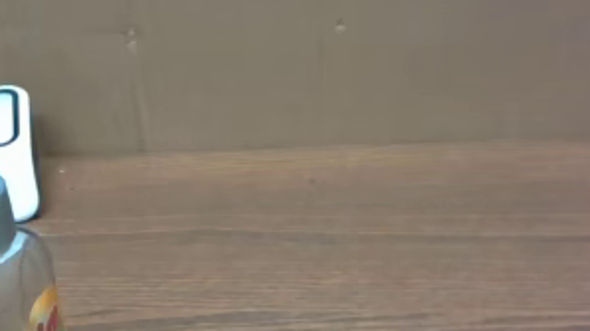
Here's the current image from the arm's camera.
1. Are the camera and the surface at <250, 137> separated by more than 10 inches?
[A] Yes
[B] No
[A] Yes
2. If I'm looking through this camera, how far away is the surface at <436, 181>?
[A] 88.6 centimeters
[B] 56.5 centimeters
[B] 56.5 centimeters
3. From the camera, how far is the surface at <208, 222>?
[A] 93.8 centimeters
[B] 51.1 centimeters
[B] 51.1 centimeters
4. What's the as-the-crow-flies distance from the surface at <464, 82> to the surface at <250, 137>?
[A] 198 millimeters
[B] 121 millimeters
[A] 198 millimeters
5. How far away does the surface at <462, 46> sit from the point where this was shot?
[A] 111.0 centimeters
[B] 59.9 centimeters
[B] 59.9 centimeters
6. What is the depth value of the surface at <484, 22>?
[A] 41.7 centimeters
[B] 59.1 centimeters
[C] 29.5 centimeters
[B] 59.1 centimeters
